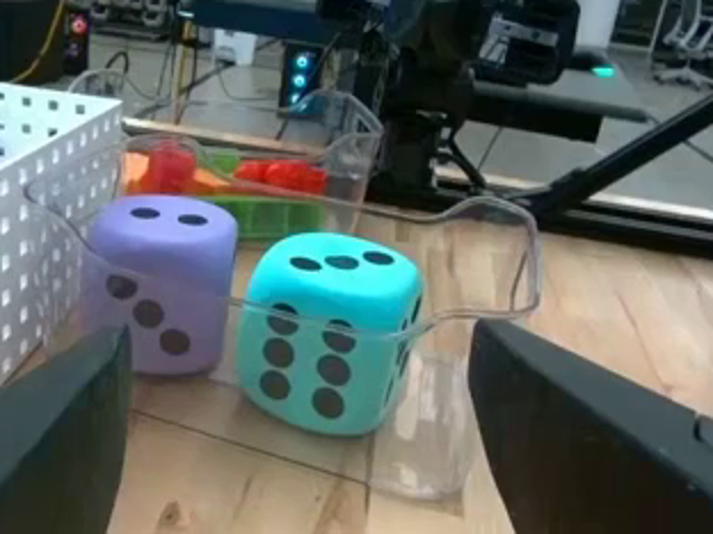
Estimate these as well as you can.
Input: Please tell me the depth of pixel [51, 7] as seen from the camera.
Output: 434.1 cm
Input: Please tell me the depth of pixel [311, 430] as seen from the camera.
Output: 38.7 cm
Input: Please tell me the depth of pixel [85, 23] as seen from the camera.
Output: 456.5 cm
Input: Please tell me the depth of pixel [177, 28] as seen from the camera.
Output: 127.6 cm
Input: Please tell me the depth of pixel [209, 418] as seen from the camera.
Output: 38.5 cm
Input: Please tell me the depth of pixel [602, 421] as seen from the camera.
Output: 7.9 cm
